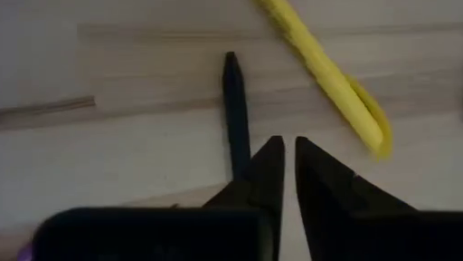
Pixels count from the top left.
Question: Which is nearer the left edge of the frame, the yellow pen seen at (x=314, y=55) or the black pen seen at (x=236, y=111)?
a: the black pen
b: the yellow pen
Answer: a

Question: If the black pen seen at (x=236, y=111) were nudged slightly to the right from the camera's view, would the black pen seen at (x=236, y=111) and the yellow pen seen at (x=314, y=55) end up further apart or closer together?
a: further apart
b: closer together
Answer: b

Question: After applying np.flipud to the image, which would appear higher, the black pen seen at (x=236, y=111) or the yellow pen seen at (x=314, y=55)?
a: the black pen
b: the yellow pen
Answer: a

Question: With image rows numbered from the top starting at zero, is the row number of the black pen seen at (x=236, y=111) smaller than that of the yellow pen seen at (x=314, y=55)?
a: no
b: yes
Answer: a

